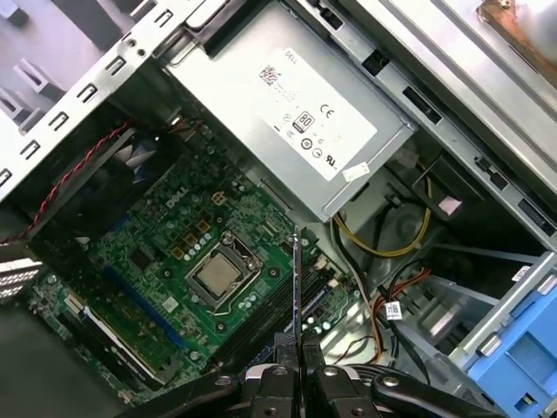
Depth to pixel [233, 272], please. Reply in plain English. Its depth is about 33.7 cm.
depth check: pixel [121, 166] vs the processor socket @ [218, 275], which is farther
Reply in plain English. Probably the processor socket @ [218, 275].
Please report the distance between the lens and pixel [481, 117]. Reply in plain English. About 18.8 cm.
